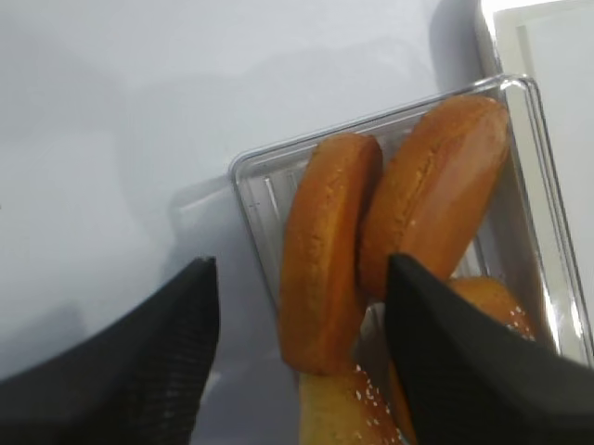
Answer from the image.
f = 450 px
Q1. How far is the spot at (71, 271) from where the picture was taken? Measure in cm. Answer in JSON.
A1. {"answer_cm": 22}

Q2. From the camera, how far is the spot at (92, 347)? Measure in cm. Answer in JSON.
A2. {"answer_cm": 7}

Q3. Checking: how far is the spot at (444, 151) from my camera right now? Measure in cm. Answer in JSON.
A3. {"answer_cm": 16}

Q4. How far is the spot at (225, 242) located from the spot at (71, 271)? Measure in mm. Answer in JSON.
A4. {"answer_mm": 74}

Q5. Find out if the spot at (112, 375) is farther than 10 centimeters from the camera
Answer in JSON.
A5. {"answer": false}

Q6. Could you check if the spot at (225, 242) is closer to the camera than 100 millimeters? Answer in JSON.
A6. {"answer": false}

